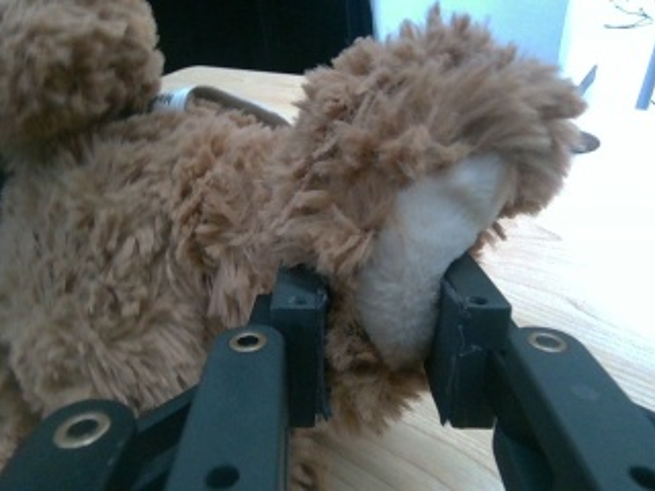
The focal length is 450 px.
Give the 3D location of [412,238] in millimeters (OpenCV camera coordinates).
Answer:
(16, -1, 83)

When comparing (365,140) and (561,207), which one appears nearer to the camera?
(365,140)

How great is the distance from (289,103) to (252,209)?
426 millimetres

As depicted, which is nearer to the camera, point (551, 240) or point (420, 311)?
point (420, 311)

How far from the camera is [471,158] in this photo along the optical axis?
0.08 metres

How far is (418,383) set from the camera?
0.303 feet

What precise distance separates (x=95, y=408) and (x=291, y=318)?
0.103 ft

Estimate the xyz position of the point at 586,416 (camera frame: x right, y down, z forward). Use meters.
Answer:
(0.032, 0.021, 0.054)

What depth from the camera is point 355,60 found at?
0.285 feet

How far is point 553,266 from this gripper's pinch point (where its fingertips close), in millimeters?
168

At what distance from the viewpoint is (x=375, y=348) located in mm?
89

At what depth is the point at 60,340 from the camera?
0.11 m

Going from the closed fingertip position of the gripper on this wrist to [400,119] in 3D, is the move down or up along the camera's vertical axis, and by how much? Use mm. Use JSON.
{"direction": "up", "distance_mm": 30}

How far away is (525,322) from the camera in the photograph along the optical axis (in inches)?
8.26

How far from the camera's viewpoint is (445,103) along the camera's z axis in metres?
0.08

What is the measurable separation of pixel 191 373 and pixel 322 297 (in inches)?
1.72

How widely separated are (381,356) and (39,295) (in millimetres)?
109

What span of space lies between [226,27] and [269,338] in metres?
1.62

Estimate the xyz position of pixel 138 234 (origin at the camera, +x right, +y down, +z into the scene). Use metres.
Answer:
(-0.045, -0.003, 0.106)

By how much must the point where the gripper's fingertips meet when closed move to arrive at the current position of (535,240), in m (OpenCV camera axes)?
(0.111, -0.009, 0.145)

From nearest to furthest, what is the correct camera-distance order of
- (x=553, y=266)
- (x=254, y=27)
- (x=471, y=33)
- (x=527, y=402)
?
(x=527, y=402) < (x=471, y=33) < (x=553, y=266) < (x=254, y=27)

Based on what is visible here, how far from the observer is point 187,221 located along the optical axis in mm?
101

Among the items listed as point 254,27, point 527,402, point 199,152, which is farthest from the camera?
point 254,27

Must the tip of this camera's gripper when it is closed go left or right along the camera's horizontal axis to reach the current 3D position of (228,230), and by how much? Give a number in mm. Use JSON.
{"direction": "left", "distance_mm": 32}

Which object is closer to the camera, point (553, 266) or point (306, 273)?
point (306, 273)

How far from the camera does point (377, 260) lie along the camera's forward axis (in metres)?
0.09
